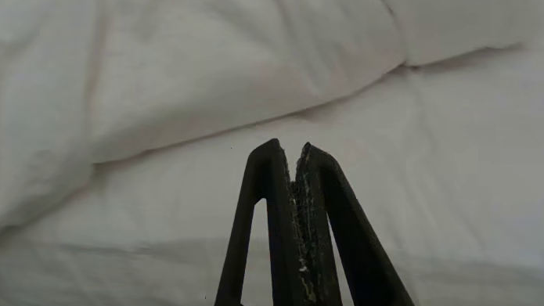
> I'm checking: the bare sheet at pixel [537, 173] further than 0.9m from the camera?
no
> How far are the bare sheet at pixel [537, 173] and the point at [198, 55] from each other?
0.312m
> how far away is the point at [105, 146] from the camera in this shot
0.405m
